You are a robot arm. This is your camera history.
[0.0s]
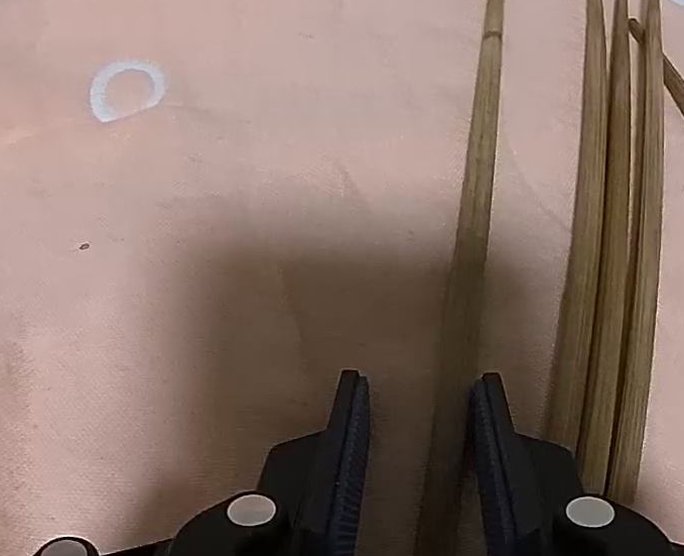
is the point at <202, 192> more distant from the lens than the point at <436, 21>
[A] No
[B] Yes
[A]
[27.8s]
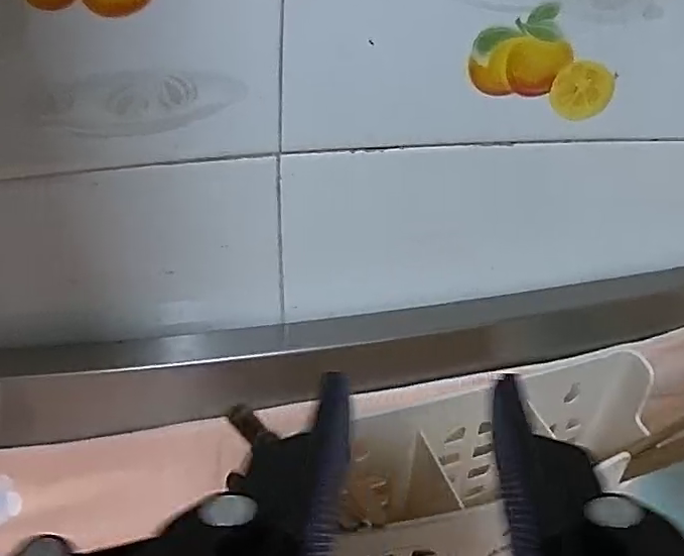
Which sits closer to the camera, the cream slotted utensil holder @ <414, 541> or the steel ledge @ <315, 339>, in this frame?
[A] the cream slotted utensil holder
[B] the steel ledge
[A]
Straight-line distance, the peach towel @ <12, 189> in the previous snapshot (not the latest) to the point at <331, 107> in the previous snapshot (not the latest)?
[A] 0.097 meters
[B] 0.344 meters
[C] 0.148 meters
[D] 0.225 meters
[A]
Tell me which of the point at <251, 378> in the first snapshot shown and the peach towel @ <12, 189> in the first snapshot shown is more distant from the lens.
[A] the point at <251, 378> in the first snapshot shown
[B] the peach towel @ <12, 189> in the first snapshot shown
[B]
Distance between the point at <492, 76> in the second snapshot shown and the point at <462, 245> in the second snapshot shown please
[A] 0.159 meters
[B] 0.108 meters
[B]
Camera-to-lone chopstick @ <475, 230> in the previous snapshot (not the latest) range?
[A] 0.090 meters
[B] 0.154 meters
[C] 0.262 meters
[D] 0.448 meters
[B]
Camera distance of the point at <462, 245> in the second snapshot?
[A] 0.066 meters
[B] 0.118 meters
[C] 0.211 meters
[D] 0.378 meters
[D]
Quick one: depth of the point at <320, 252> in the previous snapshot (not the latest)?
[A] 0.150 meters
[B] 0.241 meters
[A]
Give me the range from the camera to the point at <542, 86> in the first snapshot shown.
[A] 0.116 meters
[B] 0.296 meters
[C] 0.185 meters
[C]
